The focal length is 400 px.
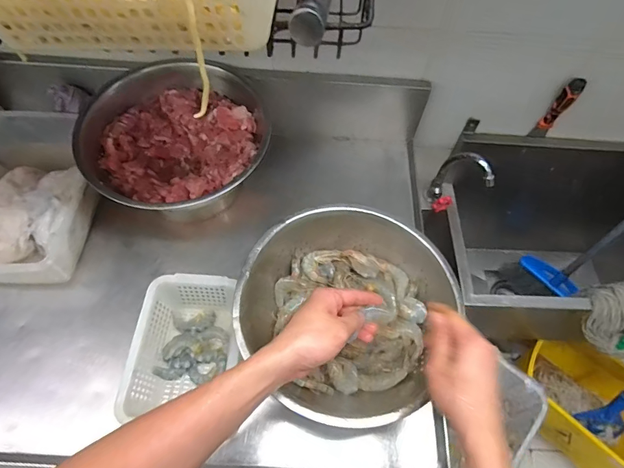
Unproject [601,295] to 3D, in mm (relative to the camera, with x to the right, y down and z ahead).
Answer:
(652, 138, 892)

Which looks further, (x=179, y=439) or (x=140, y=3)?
(x=179, y=439)

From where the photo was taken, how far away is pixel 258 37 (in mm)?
329

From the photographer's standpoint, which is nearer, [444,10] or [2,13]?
[2,13]

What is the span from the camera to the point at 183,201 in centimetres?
65.1

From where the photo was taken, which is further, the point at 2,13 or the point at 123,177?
the point at 123,177

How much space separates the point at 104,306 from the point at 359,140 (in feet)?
2.062

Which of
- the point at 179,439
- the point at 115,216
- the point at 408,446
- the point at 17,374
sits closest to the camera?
the point at 179,439

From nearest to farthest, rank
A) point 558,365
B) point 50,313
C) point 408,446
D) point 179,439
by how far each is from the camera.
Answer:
point 179,439 → point 50,313 → point 408,446 → point 558,365

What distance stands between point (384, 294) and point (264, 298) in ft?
0.645

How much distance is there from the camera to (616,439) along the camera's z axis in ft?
4.013

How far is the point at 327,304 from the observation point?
446 millimetres

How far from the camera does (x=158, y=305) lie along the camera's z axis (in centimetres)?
65.9

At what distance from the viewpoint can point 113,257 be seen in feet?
2.556

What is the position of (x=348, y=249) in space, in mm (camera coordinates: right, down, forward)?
(65, 28, 704)

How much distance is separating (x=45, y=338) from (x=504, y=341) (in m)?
1.477

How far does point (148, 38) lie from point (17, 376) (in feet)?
1.993

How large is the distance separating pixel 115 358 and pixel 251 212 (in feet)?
1.328

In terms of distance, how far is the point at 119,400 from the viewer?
1.838ft

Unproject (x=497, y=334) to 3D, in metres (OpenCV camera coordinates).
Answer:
(0.578, 0.313, 1.230)

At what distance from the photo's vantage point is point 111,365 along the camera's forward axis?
2.164 ft

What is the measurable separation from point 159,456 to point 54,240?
1.565 ft

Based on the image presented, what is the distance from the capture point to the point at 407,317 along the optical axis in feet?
2.092
